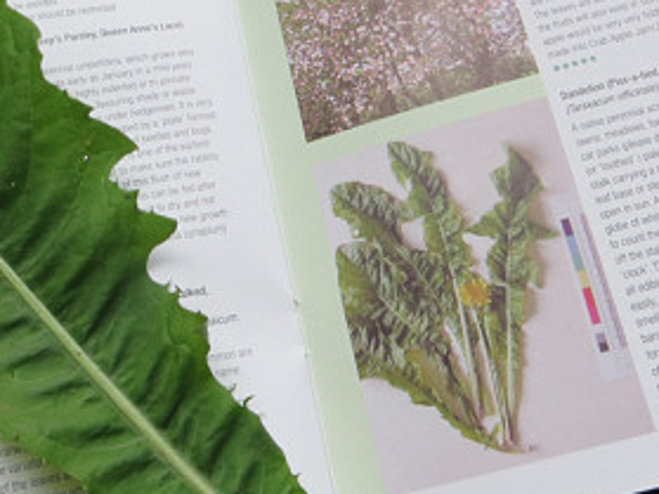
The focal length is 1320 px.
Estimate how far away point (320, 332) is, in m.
0.299
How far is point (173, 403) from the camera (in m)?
0.273
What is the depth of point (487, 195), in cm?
30.0
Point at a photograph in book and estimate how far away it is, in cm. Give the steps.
Position in the image: (478, 303)
Edges: (426, 133), (520, 459)
Size in the image = sqrt((520 - 426)^2 + (459 - 133)^2) = 339 px
Actual size: about 7.6 cm
Distance = focal length * actual size / size in the image = 1320 * 7.6 / 339 = 29.6 cm
